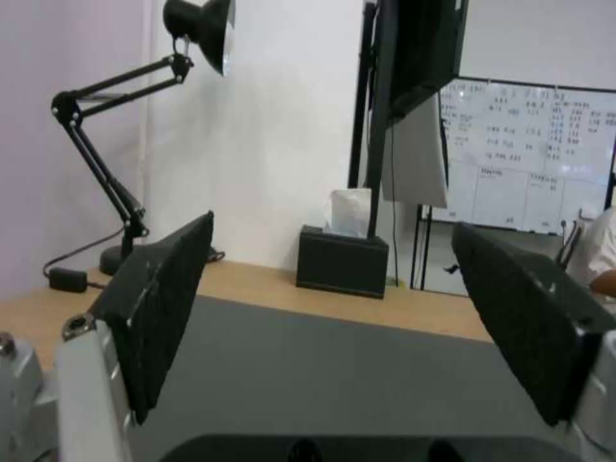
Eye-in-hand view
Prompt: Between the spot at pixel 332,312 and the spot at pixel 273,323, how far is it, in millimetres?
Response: approx. 137 mm

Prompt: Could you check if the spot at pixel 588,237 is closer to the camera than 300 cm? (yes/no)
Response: yes

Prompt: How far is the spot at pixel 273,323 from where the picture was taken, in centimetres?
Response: approx. 50.5 cm

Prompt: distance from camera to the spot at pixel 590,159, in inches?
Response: approx. 106.1 in

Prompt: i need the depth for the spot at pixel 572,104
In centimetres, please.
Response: approx. 264.6 cm

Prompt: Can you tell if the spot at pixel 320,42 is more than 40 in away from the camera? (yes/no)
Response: no

